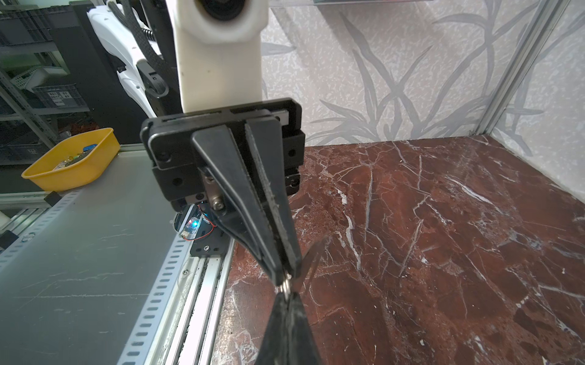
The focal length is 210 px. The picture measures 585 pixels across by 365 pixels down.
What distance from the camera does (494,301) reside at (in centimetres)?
30.5

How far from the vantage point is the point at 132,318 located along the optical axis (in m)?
0.33

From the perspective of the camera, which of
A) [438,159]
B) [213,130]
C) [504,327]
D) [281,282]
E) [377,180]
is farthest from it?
[438,159]

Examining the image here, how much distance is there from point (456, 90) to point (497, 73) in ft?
0.31

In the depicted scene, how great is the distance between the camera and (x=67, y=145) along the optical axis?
0.67 m

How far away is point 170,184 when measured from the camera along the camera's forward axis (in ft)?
0.44

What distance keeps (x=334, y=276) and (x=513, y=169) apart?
52.5 cm

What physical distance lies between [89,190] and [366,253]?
2.389 ft

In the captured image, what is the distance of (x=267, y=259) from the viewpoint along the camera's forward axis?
0.09 metres

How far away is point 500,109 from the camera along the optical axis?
1.958 ft

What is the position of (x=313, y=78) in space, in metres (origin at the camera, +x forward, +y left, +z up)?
(0.590, -0.083, 0.282)

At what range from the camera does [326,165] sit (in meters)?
0.57

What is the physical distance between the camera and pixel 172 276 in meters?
0.37

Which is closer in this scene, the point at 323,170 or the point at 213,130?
the point at 213,130

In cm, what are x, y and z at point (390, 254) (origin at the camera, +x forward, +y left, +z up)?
(37.0, -19.0, -11.8)

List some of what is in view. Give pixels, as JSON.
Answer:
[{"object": "keyring", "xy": [286, 285]}]

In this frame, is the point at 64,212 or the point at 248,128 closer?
the point at 248,128

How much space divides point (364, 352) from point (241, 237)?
0.900ft
